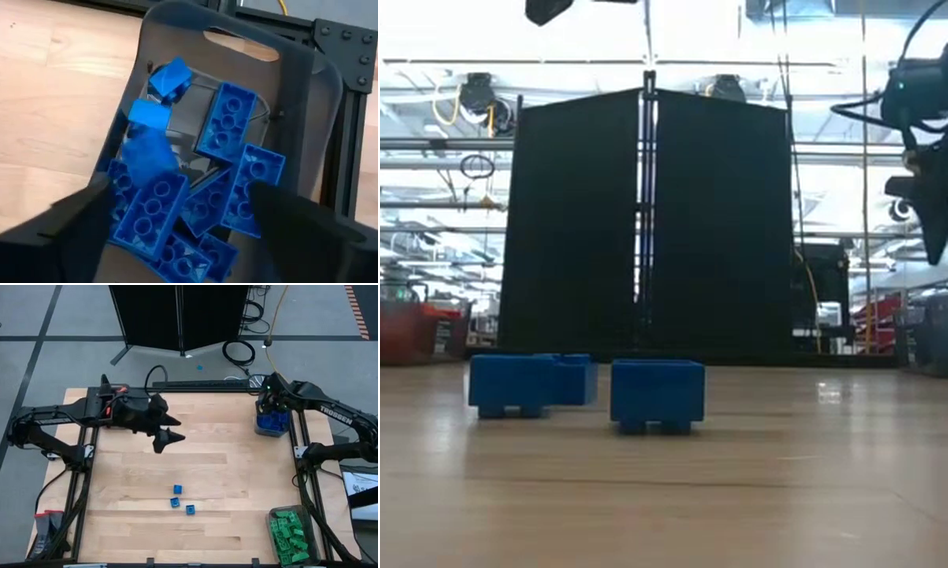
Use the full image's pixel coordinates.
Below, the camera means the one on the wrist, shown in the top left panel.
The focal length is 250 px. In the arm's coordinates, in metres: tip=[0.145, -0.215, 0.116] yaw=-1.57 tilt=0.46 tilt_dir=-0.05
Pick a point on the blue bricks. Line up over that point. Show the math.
Blue bricks: at (168, 212)
Going straight down, the gripper lands at: (173, 179)
Error right in the image ≈ -0.004 m
Error up in the image ≈ -0.023 m
Image right, in the arm's axes = (cos(yaw), sin(yaw)) = (cos(-1.57), sin(-1.57)) = (0.001, -1.000)
Image up, in the arm's axes = (-sin(yaw), cos(yaw)) = (1.000, 0.001)
Move = error right × image right + error up × image up = -0.004 × (0.001, -1.000) + (-0.023) × (1.000, 0.001) = (-0.023, 0.004) m
Goal = tip + move = (0.145, -0.215) + (-0.023, 0.004) = (0.122, -0.211) m
Distance to move = √((-0.023)² + 0.004²) = 0.023 m
Already lined up (within 0.02 m)? 0.023 ≥ 0.02, so no
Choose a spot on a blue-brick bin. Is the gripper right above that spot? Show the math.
Blue-brick bin: at (317, 93)
Going straight down, the gripper lands at: (173, 179)
Error right in the image ≈ 0.117 m
Error up in the image ≈ 0.068 m
Image right, in the arm's axes = (cos(yaw), sin(yaw)) = (cos(-1.57), sin(-1.57)) = (0.001, -1.000)
Image up, in the arm's axes = (-sin(yaw), cos(yaw)) = (1.000, 0.001)
Move = error right × image right + error up × image up = 0.117 × (0.001, -1.000) + 0.068 × (1.000, 0.001) = (0.068, -0.117) m
Goal = tip + move = (0.145, -0.215) + (0.068, -0.117) = (0.213, -0.332) m
Distance to move = √(0.068² + (-0.117)²) = 0.135 m
Lined up (within 0.02 m)? 0.135 ≥ 0.02, so no
